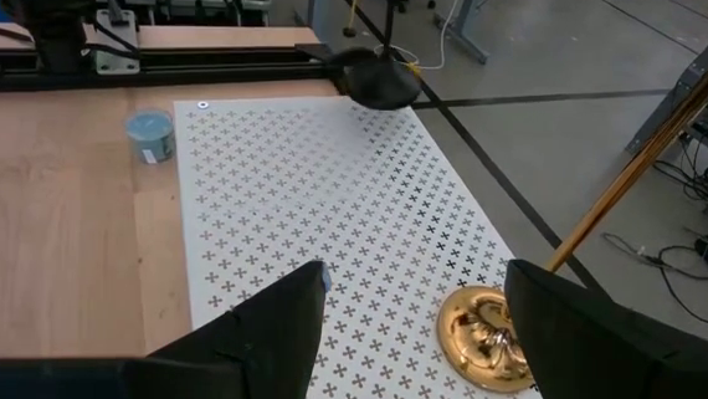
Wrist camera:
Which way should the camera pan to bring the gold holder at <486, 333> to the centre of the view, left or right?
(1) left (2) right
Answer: 2
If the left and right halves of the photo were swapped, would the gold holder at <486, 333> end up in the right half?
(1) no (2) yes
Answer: 1
